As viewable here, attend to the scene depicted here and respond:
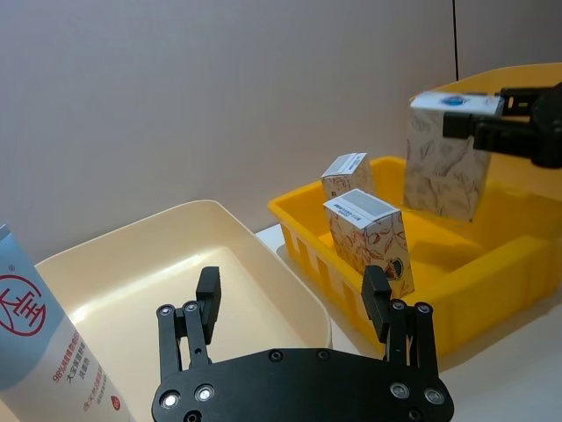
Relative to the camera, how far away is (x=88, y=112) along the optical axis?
39.3 cm

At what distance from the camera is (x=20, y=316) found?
0.629ft

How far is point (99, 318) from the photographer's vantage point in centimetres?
41.0

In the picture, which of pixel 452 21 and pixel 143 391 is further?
pixel 452 21

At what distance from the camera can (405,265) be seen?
0.901ft

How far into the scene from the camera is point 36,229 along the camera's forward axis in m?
0.414

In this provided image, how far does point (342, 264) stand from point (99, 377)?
0.615 ft

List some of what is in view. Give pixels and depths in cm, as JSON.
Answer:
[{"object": "pale blue tube", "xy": [39, 352], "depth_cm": 19.1}]

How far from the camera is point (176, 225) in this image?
0.462m

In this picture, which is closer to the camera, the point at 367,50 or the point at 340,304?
the point at 340,304

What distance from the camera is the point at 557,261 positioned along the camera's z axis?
10.03 inches

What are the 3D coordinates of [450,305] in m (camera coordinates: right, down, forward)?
(0.113, 0.062, 0.228)

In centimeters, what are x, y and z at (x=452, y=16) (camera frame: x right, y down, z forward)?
(26.5, -30.1, 52.5)

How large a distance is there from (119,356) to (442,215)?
1.109ft

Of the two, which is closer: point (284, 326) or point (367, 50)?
point (284, 326)

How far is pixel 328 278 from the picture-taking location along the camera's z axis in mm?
312

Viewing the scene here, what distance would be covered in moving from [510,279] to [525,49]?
0.557 metres

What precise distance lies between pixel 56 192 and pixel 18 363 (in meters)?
0.283
